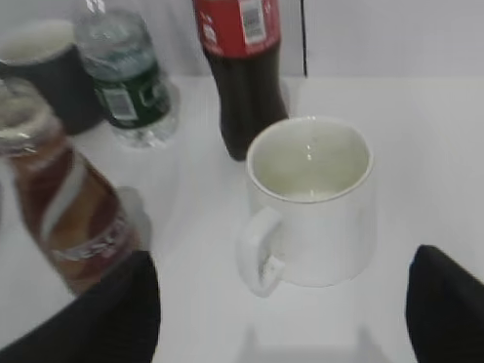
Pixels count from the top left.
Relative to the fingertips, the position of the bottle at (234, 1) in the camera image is higher.
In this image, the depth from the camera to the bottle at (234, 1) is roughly 298 mm.
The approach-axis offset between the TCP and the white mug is 136 mm.
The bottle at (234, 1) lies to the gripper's left.
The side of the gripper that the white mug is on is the right.
